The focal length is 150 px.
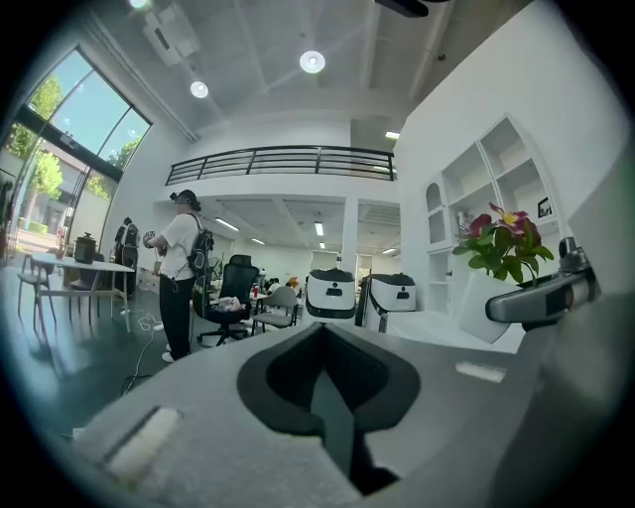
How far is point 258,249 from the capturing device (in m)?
5.739

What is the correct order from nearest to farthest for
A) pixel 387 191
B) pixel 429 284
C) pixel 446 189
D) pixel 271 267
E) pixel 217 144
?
pixel 446 189 < pixel 429 284 < pixel 387 191 < pixel 217 144 < pixel 271 267

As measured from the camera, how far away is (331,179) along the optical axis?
8.022 ft

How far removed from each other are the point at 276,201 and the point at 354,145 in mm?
2607

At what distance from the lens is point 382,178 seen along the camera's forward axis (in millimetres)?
2599

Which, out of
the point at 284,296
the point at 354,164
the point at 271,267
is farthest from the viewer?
the point at 271,267

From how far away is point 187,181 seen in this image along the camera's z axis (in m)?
2.893

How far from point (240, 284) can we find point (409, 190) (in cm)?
270.7

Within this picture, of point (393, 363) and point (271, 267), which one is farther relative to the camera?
point (271, 267)

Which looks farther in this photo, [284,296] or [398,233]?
[398,233]

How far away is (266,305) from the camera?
176.2 centimetres

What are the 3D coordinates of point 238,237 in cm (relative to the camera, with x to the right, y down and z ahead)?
(-326.7, -47.1, 565.3)

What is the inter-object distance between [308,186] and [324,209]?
3.005ft

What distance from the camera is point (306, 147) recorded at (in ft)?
8.954

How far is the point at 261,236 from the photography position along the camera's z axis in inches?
210.52

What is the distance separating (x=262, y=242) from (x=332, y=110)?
4863mm

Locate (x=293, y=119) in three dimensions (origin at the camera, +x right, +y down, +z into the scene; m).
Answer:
(-0.635, -3.213, 2.987)

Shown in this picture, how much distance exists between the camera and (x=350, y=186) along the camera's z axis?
240.6cm

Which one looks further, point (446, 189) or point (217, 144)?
point (217, 144)

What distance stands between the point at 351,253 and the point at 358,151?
6.849ft

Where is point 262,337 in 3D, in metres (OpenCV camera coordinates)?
(-0.034, 0.053, 0.079)

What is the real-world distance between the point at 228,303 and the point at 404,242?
2.557 m

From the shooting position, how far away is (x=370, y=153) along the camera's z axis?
2.623 metres
